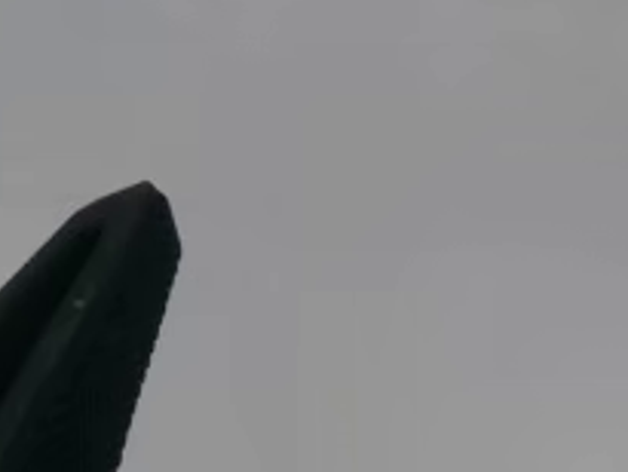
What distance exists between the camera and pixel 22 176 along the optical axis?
1.168 feet

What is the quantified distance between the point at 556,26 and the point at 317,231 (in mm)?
167

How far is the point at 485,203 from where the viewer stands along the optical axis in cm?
34.0

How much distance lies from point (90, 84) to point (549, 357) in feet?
0.679

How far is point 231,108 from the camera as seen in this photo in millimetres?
382

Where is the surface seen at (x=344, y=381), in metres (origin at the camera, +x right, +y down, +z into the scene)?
(0.010, 0.041, 0.285)

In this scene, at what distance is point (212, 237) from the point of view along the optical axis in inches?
13.00

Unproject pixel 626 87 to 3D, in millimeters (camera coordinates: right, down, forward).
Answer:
(127, -60, 390)

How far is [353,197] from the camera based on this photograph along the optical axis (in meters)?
0.343

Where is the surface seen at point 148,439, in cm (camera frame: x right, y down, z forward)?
(-4.2, 5.4, 27.2)

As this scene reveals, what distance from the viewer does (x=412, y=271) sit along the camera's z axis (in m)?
0.317

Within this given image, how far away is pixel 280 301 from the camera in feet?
1.011

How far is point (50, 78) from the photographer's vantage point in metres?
0.398

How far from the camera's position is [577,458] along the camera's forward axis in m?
0.261

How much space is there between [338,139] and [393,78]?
1.79 inches

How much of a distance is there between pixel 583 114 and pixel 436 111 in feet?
0.189

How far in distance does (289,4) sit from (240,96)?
0.231 ft
